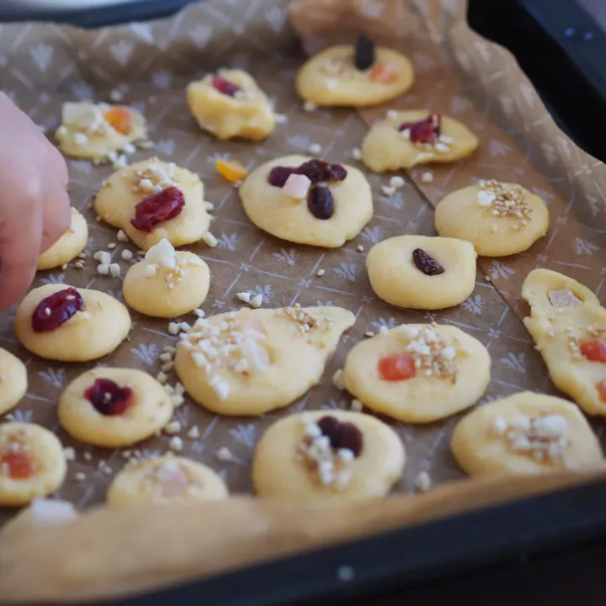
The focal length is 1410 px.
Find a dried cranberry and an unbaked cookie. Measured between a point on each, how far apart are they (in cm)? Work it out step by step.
Dried cranberry: at (158, 209), depth ≈ 47.5 cm
Unbaked cookie: at (258, 356), depth ≈ 43.0 cm
Offset across the image ≈ 5.8 cm
Depth offset = 47.5 - 43.0 = 4.5 cm
Total distance = √(offset across the image² + depth offset²) = √(5.8² + 4.5²) = 7.3 cm
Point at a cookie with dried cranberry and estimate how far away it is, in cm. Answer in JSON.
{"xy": [328, 458], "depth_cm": 39.5}
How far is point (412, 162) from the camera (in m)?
0.505
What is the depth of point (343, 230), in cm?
47.6
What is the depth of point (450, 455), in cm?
41.1
